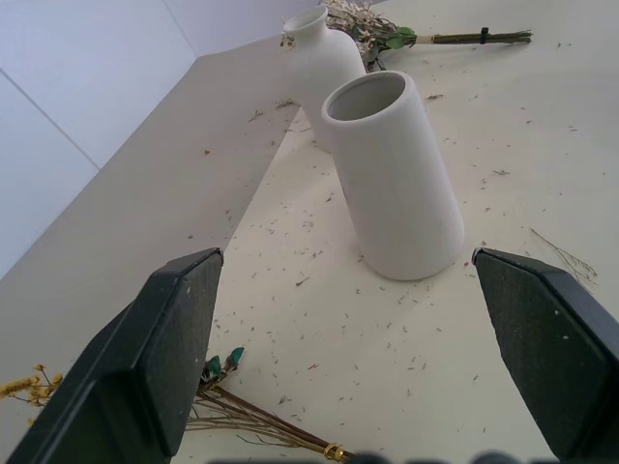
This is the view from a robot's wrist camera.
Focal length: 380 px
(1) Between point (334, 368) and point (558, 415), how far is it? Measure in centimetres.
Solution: approx. 20.8 cm
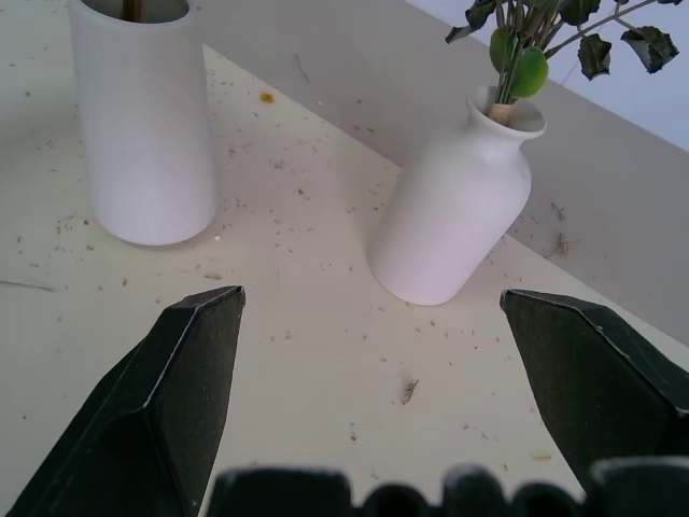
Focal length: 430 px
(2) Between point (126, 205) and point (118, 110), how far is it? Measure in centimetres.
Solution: approx. 6.3 cm
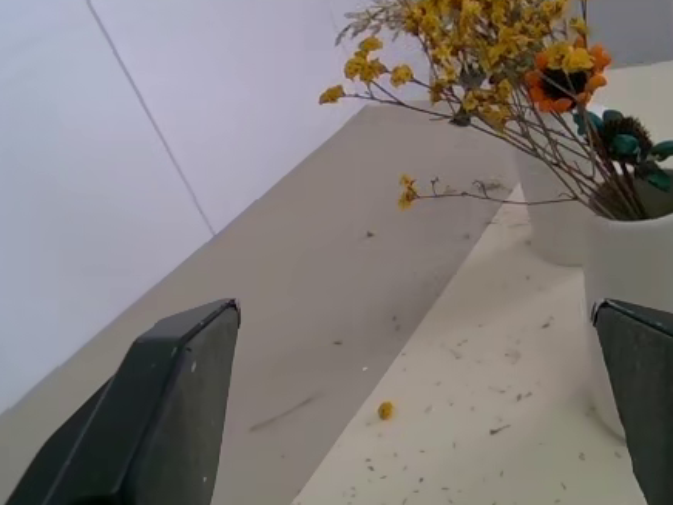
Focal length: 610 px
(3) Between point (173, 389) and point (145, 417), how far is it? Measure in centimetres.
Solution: approx. 0.6 cm
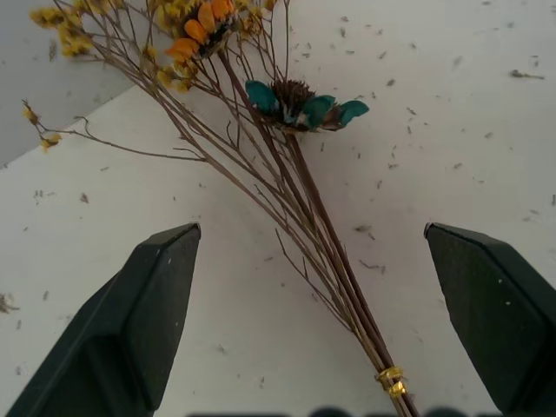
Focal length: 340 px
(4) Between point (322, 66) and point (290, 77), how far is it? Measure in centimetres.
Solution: approx. 1.7 cm
